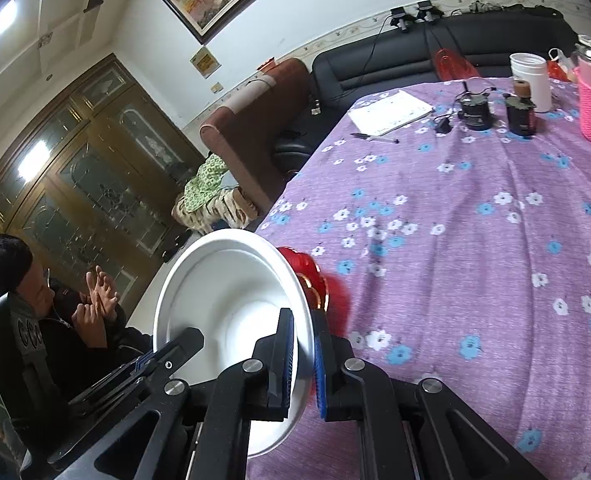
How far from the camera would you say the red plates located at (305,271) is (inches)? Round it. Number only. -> 11
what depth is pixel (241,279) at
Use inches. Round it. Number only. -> 6
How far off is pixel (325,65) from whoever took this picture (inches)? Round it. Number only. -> 54
